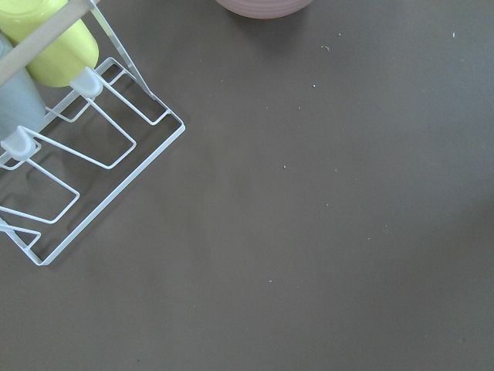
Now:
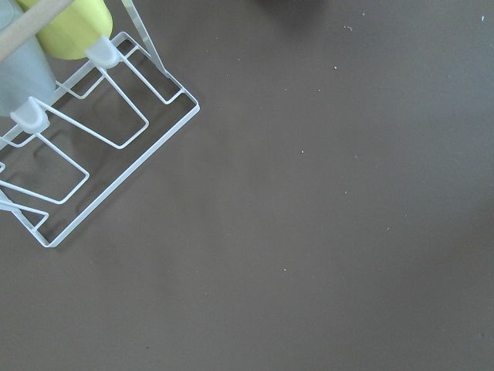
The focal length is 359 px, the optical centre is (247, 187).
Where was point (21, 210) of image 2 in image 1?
[14, 231]
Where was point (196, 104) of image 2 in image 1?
[181, 124]
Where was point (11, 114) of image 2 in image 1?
[2, 142]
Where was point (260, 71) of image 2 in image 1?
[242, 91]
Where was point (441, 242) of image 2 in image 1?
[420, 250]
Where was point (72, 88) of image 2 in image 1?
[61, 113]
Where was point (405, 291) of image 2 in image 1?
[387, 299]
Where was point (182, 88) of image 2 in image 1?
[168, 109]
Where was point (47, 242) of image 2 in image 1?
[40, 260]
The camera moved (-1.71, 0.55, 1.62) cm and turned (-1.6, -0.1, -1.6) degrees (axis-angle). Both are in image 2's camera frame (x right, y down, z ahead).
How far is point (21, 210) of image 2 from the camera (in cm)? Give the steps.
Match in image 1: (14, 231)
Lens distortion: small
Without the rotation = (14, 231) rotated by (1.6, 0.1, 1.6) degrees = (15, 214)
Disparity in x = 15 − 21 = -6 px, too small to triangulate
Depth by eye ≈ 40.0 cm
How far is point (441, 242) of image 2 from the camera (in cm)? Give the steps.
Match in image 1: (420, 250)
Lens distortion: small
Without the rotation = (420, 250) rotated by (1.6, 0.1, 1.6) degrees = (418, 245)
Disparity in x = 418 − 441 = -23 px
Pixels from centre = 418 − 247 = 171 px
Depth = (focal length × move right − pixels from centre × move ahead) ÷ disparity = (359 × (-1.71) − 171 × 1.62) ÷ (-23) = (-613.89 − 277.02) ÷ (-23) = -890.91 ÷ (-23) = 38.7 cm
